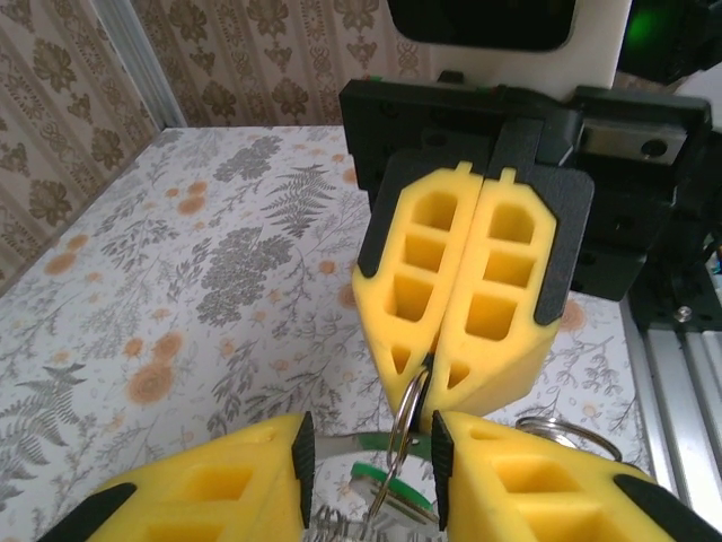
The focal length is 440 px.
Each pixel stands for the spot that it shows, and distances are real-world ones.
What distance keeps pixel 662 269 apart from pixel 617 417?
0.16 meters

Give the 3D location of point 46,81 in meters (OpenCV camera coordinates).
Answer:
(-0.455, -0.271, 0.622)

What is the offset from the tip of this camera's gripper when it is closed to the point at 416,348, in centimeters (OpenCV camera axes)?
(1.1, -1.6, 1.1)

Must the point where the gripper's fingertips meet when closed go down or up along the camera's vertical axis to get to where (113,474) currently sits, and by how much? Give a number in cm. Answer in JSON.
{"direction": "down", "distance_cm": 13.7}

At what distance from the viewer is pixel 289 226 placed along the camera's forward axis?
559mm

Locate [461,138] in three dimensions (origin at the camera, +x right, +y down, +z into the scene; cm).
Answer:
(2.8, -3.9, 12.7)

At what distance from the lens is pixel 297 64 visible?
2.350ft

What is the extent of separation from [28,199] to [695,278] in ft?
2.67

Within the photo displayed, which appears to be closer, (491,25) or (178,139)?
(491,25)

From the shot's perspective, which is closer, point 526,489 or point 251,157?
point 526,489

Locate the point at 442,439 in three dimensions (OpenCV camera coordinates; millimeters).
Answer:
(14, 31, 80)

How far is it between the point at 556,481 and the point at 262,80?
80.2cm

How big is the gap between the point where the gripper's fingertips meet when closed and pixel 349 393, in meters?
0.30

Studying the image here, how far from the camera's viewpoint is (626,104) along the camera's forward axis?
121mm

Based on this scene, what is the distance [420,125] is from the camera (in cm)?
13.4

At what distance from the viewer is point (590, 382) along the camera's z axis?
0.37 m

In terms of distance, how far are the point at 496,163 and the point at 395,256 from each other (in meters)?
0.04

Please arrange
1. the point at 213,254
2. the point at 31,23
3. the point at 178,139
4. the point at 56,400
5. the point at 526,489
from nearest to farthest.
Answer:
1. the point at 526,489
2. the point at 56,400
3. the point at 213,254
4. the point at 31,23
5. the point at 178,139

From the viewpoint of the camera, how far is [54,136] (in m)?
0.64

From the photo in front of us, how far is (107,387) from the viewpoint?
427 millimetres

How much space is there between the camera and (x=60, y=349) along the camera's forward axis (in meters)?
0.47

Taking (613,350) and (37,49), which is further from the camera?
(37,49)

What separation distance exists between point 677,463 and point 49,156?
0.82m

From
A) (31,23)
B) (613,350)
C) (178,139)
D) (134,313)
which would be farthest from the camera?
(178,139)

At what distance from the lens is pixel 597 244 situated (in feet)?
0.47

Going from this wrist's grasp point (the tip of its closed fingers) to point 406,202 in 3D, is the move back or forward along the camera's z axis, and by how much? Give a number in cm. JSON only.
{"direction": "forward", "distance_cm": 2.4}

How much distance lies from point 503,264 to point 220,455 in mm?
76
